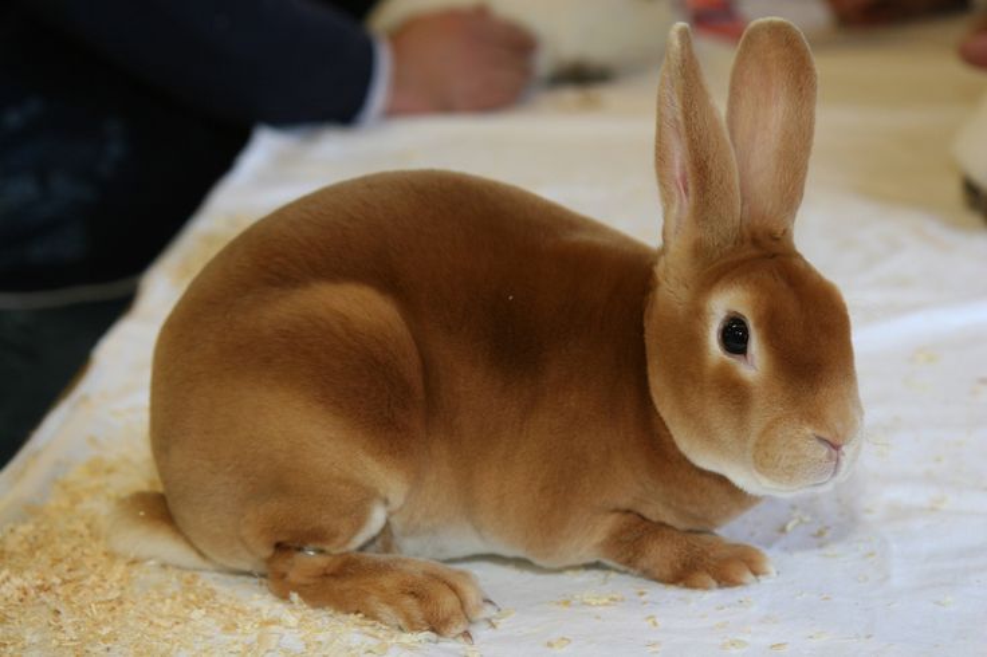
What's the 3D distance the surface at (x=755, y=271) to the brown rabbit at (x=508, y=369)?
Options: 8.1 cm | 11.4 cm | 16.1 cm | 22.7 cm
11.4 cm
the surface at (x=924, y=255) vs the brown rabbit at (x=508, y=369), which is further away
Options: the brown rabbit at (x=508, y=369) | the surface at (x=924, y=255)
the surface at (x=924, y=255)
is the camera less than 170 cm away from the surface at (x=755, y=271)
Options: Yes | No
Yes
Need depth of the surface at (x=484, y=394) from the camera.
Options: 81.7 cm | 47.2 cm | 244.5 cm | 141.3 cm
81.7 cm
